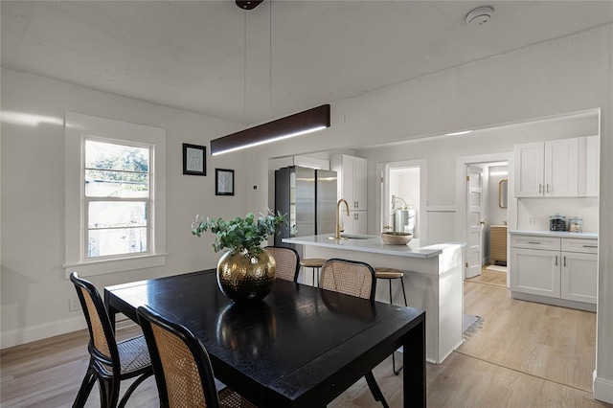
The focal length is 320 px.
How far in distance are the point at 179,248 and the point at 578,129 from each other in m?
5.37

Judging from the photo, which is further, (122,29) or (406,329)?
(122,29)

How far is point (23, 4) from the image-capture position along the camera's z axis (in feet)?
6.16

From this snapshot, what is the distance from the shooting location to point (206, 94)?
133 inches

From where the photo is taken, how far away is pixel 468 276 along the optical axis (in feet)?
17.5

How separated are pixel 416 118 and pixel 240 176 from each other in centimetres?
260

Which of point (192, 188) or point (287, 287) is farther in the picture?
point (192, 188)

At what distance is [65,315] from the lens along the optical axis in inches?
122

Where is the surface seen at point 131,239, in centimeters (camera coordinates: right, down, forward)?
(-197, 41, 358)

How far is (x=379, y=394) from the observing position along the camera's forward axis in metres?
1.91

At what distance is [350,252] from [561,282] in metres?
2.86

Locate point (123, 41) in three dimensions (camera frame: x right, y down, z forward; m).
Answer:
(-1.32, -1.17, 2.28)

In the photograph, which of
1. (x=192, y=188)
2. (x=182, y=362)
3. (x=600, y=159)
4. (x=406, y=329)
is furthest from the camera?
(x=192, y=188)

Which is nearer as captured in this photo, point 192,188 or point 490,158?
point 192,188

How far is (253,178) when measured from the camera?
182 inches

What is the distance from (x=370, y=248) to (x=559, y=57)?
192 cm

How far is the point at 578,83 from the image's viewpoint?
2150 mm

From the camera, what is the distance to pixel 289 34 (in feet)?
7.20

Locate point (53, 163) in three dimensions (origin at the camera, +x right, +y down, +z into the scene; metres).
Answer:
(-2.40, -0.39, 3.00)

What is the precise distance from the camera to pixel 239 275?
1.60m

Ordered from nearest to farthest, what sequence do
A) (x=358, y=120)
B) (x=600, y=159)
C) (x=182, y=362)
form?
1. (x=182, y=362)
2. (x=600, y=159)
3. (x=358, y=120)

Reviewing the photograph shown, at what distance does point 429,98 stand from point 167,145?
2951mm

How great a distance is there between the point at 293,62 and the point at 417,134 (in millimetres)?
1286
